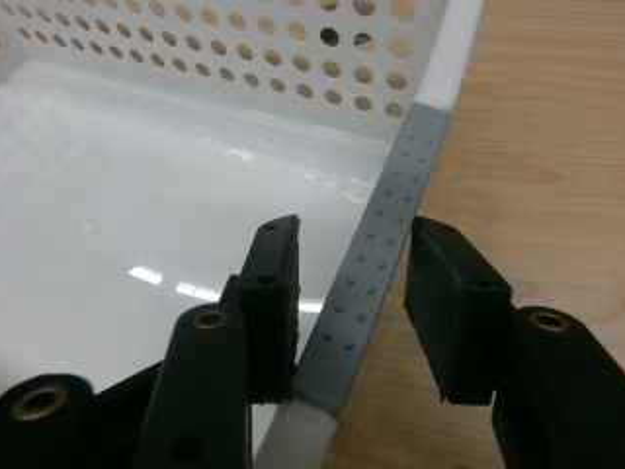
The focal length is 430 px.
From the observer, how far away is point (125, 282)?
0.623ft

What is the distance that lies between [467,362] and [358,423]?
86 mm

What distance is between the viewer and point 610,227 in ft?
0.580

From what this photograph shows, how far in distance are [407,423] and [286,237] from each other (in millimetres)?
95

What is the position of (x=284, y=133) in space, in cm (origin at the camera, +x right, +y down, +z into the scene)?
(-1.5, -5.2, 22.1)

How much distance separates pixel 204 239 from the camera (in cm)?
19.6

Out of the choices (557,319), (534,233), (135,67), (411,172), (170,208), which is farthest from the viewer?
(135,67)

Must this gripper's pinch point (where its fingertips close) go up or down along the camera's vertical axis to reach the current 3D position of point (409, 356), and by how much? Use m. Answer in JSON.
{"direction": "down", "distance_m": 0.039}

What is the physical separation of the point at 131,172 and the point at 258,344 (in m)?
0.175

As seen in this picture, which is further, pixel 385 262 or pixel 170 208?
pixel 170 208

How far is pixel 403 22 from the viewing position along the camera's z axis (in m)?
0.165

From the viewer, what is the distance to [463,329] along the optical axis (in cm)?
7.4

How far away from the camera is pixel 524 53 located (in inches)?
9.33

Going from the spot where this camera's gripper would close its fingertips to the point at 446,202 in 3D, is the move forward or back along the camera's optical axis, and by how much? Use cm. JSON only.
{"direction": "forward", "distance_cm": 8.0}

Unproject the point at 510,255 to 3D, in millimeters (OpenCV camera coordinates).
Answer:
(82, 8, 175)

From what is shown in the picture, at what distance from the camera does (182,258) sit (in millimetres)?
192

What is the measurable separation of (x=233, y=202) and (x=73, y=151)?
0.335 feet

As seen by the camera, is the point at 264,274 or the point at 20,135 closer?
the point at 264,274

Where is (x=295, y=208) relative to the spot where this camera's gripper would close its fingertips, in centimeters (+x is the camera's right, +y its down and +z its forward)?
(-1.6, -1.9, 8.7)

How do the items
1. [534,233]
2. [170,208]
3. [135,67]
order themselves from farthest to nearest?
[135,67] → [170,208] → [534,233]

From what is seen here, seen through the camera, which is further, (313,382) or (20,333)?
(20,333)

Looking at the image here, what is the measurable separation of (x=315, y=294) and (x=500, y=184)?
0.324 ft

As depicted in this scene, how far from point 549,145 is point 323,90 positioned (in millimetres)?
111

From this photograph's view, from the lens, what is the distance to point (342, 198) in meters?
0.198

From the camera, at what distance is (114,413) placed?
63mm

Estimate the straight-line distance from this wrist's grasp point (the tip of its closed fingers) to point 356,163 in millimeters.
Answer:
104

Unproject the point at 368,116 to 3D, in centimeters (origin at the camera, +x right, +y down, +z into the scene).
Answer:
(2.7, -5.7, 20.3)
